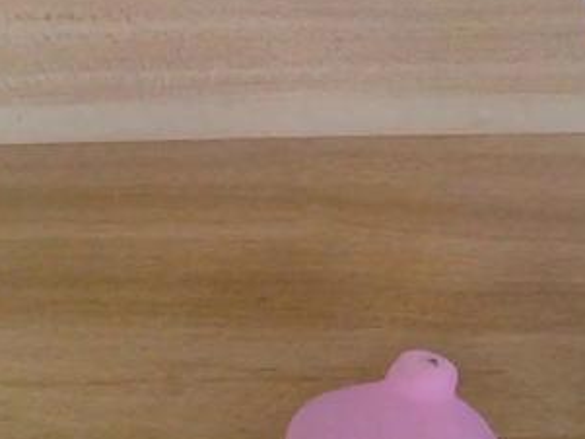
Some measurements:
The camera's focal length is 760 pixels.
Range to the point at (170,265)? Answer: 13.6 cm.
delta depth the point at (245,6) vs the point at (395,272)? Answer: 3.7 cm.
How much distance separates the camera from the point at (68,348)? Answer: 12.7 cm.
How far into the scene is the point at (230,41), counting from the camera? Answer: 16.5 cm.
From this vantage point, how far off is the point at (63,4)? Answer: 17.2 cm.
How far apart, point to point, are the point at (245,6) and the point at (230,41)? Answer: 1.1 cm.
